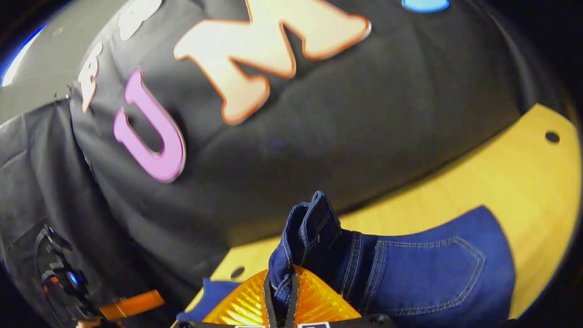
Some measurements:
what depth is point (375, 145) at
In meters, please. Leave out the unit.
0.341
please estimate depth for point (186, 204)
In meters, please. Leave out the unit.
0.535
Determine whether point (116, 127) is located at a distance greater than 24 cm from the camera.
yes
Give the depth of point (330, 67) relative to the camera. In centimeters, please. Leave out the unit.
30.3
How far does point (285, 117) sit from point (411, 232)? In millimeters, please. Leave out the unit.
313
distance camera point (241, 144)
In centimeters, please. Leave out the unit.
42.3
